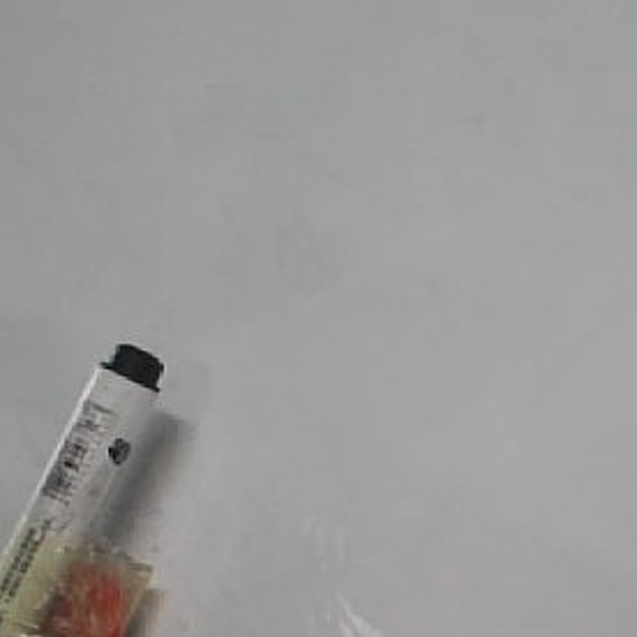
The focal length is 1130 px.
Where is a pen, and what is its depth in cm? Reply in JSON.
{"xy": [91, 453], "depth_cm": 29.6}
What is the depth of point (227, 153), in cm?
33.5
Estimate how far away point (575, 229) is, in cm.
27.3
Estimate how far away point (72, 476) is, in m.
0.294
